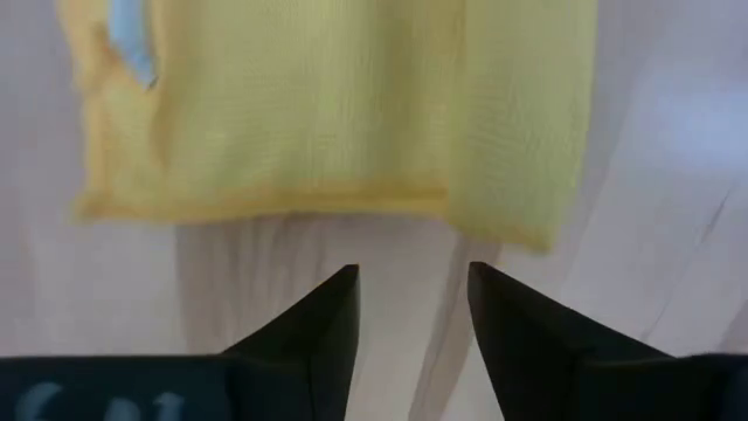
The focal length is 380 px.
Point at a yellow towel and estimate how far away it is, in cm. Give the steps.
Pixel: (329, 105)
Opposite edges: (85, 124), (587, 124)
Apparent size = 587 - 85 = 502 px
Real size ~ 14.5 cm
Depth = focal length * real size / apparent size = 380 * 14.5 / 502 = 11.0 cm
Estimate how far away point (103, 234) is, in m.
0.12
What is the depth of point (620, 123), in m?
0.12
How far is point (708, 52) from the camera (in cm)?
11.3
